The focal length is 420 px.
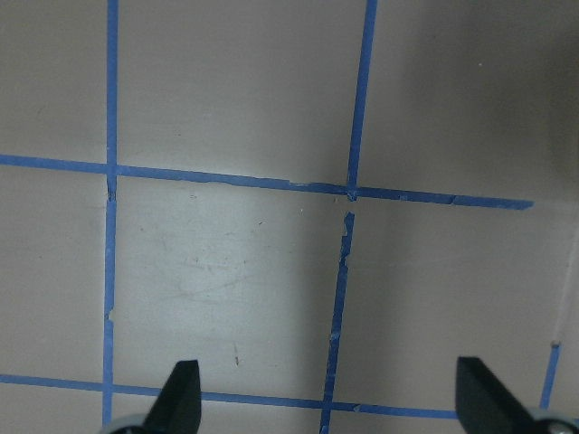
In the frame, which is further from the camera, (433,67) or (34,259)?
(34,259)

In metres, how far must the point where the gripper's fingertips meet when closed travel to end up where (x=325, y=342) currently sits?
0.302

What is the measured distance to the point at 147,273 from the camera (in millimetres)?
438

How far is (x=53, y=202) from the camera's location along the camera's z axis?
0.424m

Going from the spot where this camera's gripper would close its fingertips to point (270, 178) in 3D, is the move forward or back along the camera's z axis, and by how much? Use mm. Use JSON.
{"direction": "forward", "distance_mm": 260}

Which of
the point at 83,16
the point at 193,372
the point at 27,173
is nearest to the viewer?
the point at 193,372

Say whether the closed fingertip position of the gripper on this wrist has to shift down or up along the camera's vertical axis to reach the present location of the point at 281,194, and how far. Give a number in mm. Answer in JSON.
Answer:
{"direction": "up", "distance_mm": 82}

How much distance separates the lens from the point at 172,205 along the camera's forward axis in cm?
42.5

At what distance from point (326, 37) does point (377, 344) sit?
318mm

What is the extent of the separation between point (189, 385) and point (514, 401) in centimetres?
9.4

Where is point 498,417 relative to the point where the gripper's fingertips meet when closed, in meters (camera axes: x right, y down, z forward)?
(0.044, -0.003, -0.046)

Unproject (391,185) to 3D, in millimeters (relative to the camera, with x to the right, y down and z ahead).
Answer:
(100, -33, 423)

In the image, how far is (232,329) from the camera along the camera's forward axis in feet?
1.473

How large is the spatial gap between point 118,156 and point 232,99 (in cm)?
12.8

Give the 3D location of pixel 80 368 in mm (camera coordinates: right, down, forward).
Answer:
(-231, 163, 456)

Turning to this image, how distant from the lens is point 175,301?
443 millimetres

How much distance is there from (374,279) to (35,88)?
387 millimetres

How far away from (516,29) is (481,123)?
0.299 feet

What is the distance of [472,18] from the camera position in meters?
0.394

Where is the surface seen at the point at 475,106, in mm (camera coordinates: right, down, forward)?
(179, -110, 409)

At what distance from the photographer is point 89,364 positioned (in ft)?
1.494

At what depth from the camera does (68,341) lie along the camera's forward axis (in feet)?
1.478

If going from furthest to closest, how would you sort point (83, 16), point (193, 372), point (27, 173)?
point (27, 173), point (83, 16), point (193, 372)

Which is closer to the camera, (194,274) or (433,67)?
(433,67)

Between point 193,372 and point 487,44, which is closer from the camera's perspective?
point 193,372

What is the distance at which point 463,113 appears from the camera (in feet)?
1.346

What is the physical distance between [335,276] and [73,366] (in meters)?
0.301
